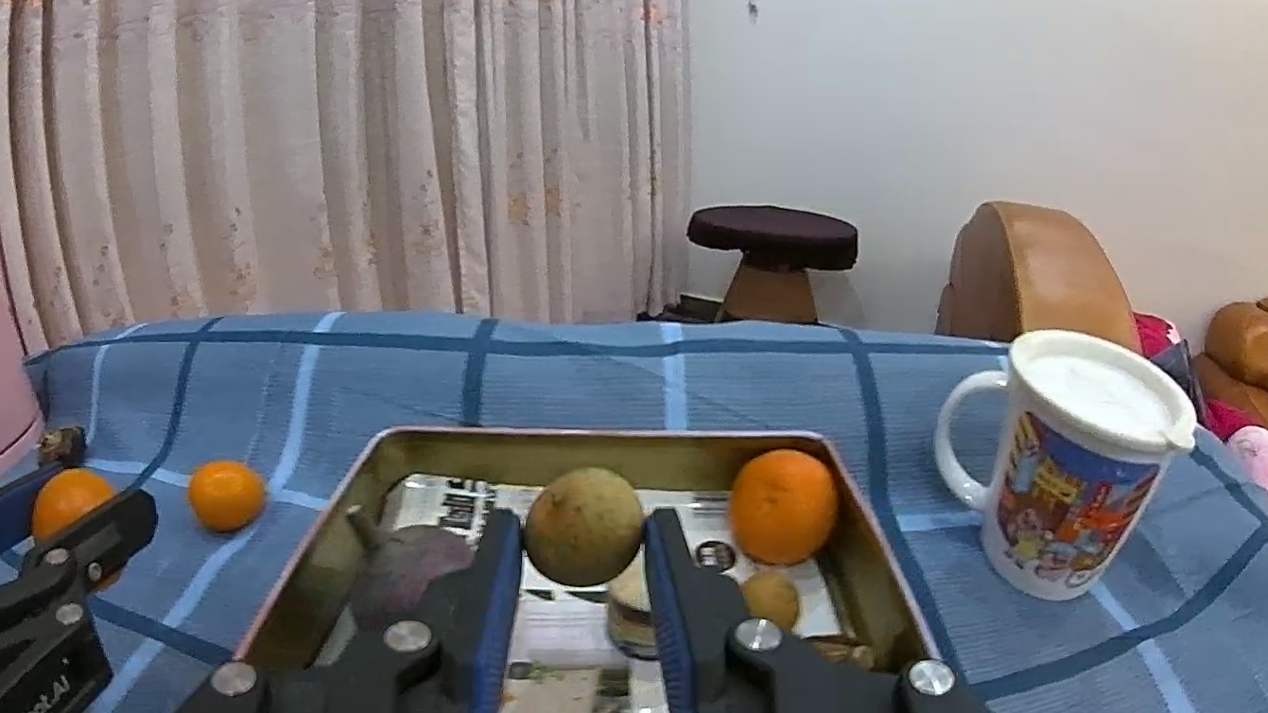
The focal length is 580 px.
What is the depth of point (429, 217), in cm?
134.9
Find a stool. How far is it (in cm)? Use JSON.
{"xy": [781, 244], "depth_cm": 180.1}
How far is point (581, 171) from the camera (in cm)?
192.3
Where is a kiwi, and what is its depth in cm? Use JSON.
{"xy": [586, 517], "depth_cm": 11.6}
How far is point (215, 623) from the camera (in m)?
0.195
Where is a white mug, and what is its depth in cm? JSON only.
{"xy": [1069, 410], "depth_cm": 15.8}
